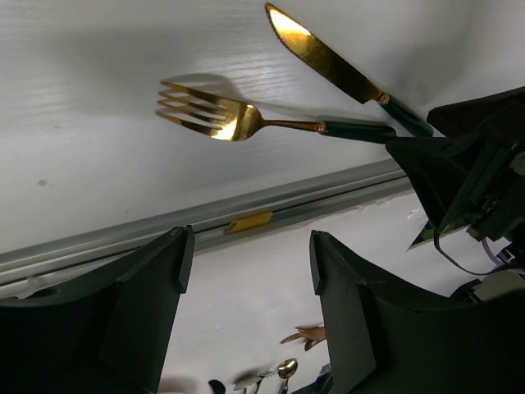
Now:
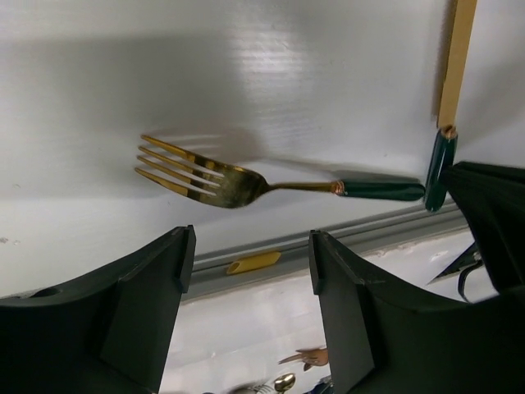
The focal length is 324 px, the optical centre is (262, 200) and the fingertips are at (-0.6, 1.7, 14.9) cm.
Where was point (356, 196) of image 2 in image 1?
[335, 136]
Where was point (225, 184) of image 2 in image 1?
[229, 116]
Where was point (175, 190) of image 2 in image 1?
[189, 127]
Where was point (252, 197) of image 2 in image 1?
[251, 130]
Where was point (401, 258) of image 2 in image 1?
[380, 214]
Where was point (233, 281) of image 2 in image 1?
[232, 239]
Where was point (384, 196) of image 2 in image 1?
[359, 137]
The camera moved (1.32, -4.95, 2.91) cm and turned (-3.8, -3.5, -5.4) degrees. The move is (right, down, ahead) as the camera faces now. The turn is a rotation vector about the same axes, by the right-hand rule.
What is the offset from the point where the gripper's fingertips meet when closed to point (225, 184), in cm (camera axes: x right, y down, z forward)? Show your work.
Same point in image 1: (229, 116)
Lens distortion: small
With the camera's turn undone = (229, 116) rotated by (3.8, 3.5, 5.4) degrees = (258, 91)
Disparity in y = 91 - 184 = -93 px
Pixels from centre = 91 - 200 = -109 px
Depth = (focal length · move down - pixels from centre · move ahead) / disparity = (324 · (-4.95) - (-109) · 2.91) / (-93) = (-1603.8 - (-317.19)) / (-93) = -1286.61 / (-93) = 13.8 cm
Right of the camera = (x - centre x) · depth / focal length = (225 - 262) · 13.8 / 324 = -1.6 cm
Down from the camera = (y - centre y) · depth / focal length = (184 - 200) · 13.8 / 324 = -0.7 cm
Offset = (right, down, depth) - fingertips = (-1.6, -0.7, 13.8) - (-0.6, 1.7, 14.9) = (-1.0, -2.4, -1.1) cm
Between the fingers? no
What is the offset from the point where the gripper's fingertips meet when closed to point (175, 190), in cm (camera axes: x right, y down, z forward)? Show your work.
Same point in image 1: (189, 127)
Lens distortion: small
With the camera's turn undone = (189, 127) rotated by (3.8, 3.5, 5.4) degrees = (217, 99)
Disparity in y = 99 - 190 = -91 px
Pixels from centre = 99 - 200 = -101 px
Depth = (focal length · move down - pixels from centre · move ahead) / disparity = (324 · (-4.95) - (-101) · 2.91) / (-91) = (-1603.8 - (-293.91)) / (-91) = -1309.89 / (-91) = 14.4 cm
Right of the camera = (x - centre x) · depth / focal length = (175 - 262) · 14.4 / 324 = -3.9 cm
Down from the camera = (y - centre y) · depth / focal length = (190 - 200) · 14.4 / 324 = -0.4 cm
Offset = (right, down, depth) - fingertips = (-3.9, -0.4, 14.4) - (-0.6, 1.7, 14.9) = (-3.3, -2.1, -0.5) cm
Between the fingers? maybe
